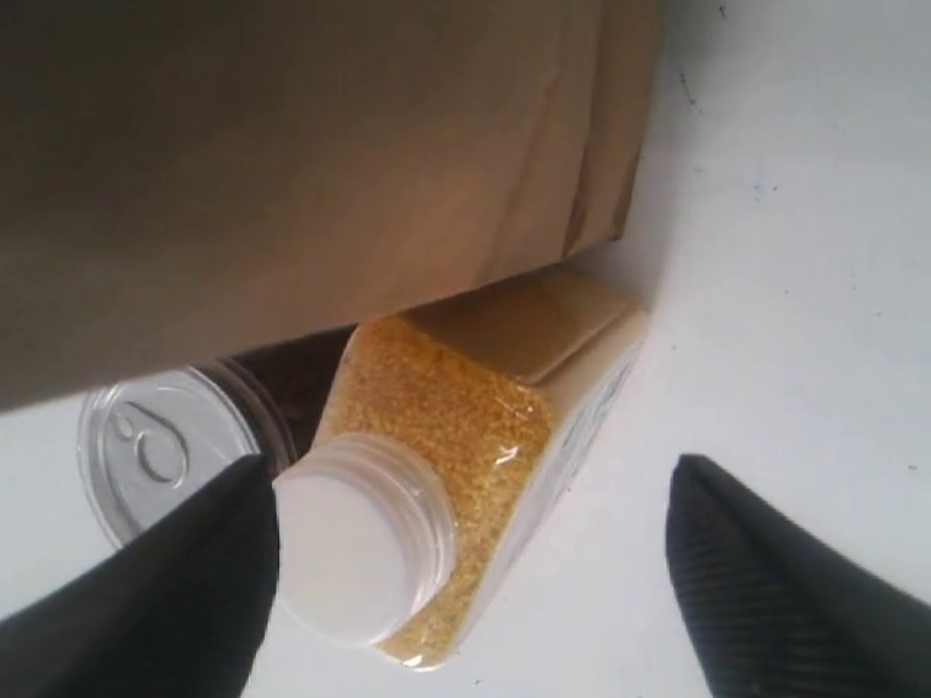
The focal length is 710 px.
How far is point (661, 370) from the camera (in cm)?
27.0
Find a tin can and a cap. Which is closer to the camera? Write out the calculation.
Tin can: pixel (153, 442), depth ≈ 21.9 cm
Cap: pixel (349, 547), depth ≈ 14.2 cm
Compare the depths: 14.2 < 21.9
Answer: cap
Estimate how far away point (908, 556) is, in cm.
24.3
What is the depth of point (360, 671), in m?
0.357
